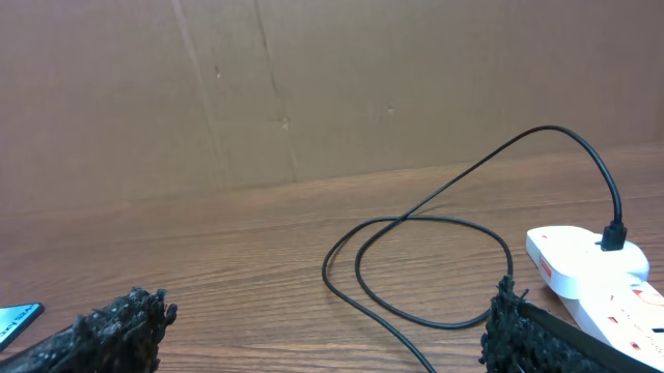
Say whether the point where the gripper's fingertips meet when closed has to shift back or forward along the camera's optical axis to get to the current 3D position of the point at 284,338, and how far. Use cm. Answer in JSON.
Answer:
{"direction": "forward", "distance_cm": 23.2}

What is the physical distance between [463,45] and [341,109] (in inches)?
8.71

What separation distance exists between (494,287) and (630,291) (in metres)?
0.104

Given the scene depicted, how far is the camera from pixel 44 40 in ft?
2.007

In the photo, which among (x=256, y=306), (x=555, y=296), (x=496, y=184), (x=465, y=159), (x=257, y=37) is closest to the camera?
(x=555, y=296)

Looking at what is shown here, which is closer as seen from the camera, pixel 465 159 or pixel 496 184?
pixel 496 184

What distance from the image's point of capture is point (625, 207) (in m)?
0.410

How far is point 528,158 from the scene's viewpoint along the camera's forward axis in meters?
0.577

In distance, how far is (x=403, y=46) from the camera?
1.790 feet

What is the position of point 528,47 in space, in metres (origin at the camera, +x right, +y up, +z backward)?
(0.314, 0.217, -0.524)

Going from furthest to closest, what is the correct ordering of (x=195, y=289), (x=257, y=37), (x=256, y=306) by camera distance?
(x=257, y=37) → (x=195, y=289) → (x=256, y=306)

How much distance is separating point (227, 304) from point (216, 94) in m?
0.392

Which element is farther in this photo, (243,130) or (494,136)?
(243,130)

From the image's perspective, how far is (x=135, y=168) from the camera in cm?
70.0

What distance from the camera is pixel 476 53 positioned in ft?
1.761

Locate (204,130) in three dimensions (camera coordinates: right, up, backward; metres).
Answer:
(-0.239, 0.106, -0.648)

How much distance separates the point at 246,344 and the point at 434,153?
17.61 inches

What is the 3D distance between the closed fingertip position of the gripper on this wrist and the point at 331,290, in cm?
28.6

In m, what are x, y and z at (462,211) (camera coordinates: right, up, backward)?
(0.185, -0.037, -0.467)

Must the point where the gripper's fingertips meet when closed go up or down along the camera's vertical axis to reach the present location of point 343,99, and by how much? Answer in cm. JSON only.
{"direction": "up", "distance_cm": 18.5}

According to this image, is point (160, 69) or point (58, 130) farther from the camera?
point (58, 130)

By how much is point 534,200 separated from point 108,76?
2.464 ft

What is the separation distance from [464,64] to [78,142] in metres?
0.762

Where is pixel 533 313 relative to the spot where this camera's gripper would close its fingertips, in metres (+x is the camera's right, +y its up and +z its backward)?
(0.048, 0.005, 0.017)

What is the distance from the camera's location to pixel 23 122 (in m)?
0.687

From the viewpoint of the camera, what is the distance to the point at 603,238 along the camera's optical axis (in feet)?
0.899

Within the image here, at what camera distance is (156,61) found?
0.604 m
